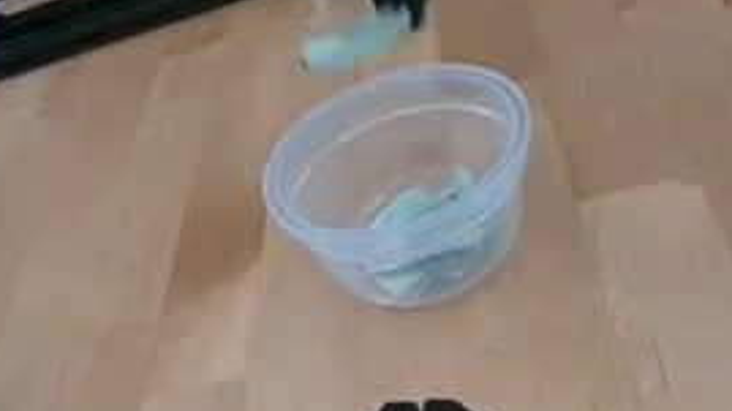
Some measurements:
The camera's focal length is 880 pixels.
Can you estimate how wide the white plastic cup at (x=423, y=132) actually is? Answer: 9.6 centimeters
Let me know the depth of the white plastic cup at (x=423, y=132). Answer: 36.5 centimeters
